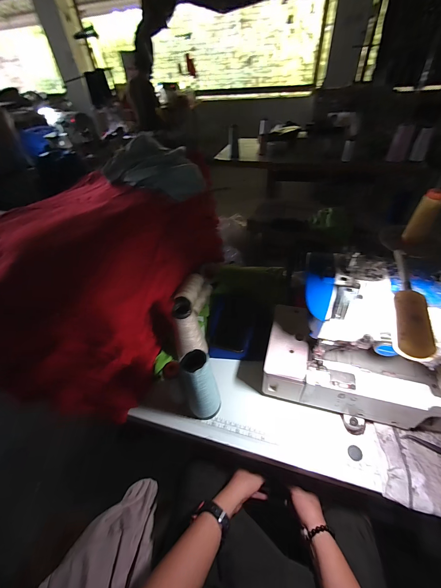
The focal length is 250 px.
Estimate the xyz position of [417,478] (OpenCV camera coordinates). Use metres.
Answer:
(0.331, 0.310, 0.425)

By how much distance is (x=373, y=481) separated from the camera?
0.425 meters

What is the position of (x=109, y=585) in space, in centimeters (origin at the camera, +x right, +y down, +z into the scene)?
(-20.2, 53.0, 46.1)

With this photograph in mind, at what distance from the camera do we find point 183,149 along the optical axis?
758mm

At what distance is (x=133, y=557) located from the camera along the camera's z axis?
491mm

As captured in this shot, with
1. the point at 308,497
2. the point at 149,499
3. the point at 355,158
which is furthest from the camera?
the point at 355,158

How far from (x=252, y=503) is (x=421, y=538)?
0.726 metres

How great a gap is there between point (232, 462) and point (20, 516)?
1.231 metres

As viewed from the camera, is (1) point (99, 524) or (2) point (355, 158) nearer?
(1) point (99, 524)

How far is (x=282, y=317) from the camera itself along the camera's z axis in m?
0.562

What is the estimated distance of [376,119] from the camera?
54.69 inches

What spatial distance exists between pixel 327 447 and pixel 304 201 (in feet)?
5.349

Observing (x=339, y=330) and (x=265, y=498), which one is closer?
(x=339, y=330)

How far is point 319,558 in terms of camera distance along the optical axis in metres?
0.398

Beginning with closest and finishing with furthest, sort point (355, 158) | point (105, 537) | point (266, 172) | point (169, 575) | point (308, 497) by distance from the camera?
1. point (169, 575)
2. point (308, 497)
3. point (105, 537)
4. point (355, 158)
5. point (266, 172)

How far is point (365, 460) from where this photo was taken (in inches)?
17.70

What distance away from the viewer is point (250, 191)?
2.103 m

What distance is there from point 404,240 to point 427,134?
1187 mm

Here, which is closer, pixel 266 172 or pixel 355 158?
pixel 355 158

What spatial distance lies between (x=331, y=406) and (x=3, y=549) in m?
1.535

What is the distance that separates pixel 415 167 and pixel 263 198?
0.983 meters

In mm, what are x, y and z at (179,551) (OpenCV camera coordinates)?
(-59, 368, 363)

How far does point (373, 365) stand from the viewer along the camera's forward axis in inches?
18.33
